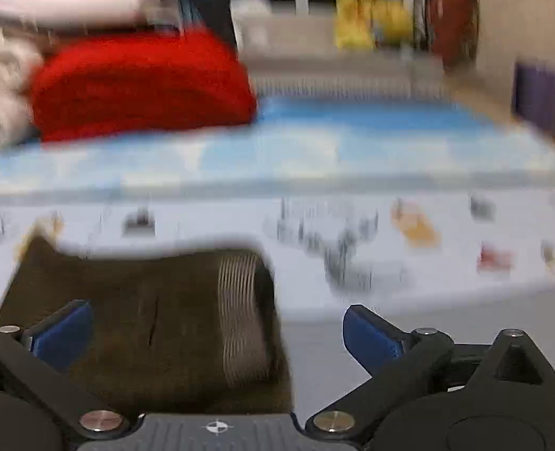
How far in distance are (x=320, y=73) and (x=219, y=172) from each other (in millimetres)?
800

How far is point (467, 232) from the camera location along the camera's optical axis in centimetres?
60.8

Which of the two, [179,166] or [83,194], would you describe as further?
[179,166]

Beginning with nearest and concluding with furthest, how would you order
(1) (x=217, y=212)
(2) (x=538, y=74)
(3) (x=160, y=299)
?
(3) (x=160, y=299)
(1) (x=217, y=212)
(2) (x=538, y=74)

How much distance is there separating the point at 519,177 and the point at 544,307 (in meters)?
0.45

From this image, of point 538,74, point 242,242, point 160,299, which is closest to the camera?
point 160,299

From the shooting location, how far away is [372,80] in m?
1.40

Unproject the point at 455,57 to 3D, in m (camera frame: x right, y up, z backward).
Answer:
(0.718, 0.639, -1.342)

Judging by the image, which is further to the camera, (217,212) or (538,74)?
(538,74)

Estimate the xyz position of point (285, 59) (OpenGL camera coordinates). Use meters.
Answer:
(0.041, 0.596, -1.341)

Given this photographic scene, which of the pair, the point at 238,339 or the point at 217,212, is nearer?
the point at 238,339

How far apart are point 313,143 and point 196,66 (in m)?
0.33

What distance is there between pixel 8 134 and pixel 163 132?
0.41 m

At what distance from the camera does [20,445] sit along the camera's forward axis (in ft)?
0.14

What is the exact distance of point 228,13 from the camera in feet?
3.21

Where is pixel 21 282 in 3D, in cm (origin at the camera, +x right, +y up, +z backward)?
(-29.7, -7.1, -39.2)

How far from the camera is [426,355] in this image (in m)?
0.08

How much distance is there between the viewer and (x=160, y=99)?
872 millimetres

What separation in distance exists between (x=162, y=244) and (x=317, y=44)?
123.1 cm

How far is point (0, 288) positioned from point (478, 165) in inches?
38.12

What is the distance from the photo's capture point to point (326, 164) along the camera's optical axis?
811 millimetres

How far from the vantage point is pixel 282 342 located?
410 millimetres

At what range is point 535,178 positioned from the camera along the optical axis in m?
0.79
